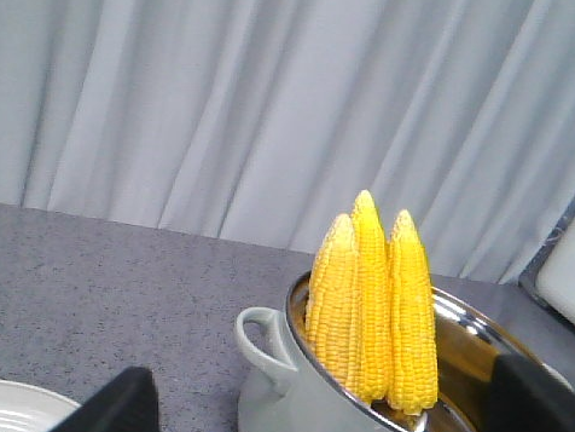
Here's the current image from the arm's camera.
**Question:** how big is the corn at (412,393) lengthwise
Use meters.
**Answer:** 0.174

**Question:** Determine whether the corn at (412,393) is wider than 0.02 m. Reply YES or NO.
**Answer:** YES.

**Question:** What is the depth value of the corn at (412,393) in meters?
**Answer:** 0.494

